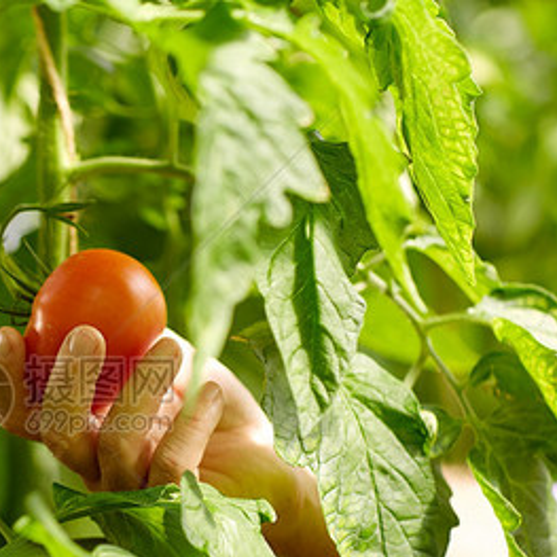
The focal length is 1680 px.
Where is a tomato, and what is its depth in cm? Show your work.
Pixel: (100, 308)
Endpoints: (28, 386), (145, 267)
Span in the image = √((145 − 28)² + (386 − 267)²) = 167 px
Actual span ≈ 6.9 cm
Depth = focal length × actual span ÷ span in the image = 1680 × 6.9 ÷ 167 = 69.4 cm
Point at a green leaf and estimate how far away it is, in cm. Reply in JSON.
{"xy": [375, 502], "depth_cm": 66.5}
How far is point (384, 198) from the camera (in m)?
0.576
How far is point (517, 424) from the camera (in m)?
0.748
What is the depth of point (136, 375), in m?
0.717
